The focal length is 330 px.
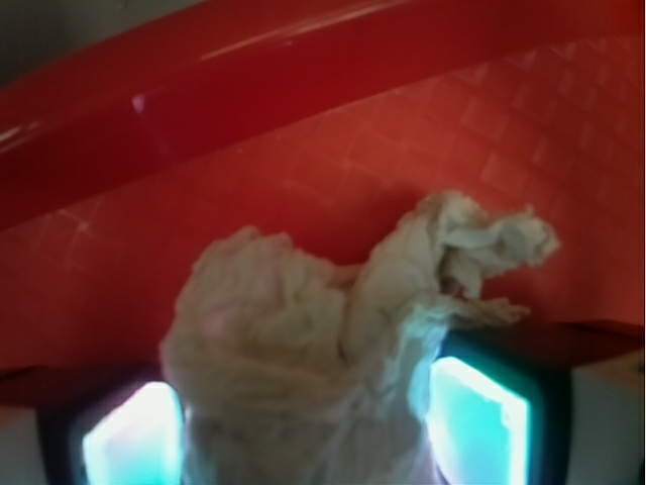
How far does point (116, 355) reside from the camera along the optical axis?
9.3 centimetres
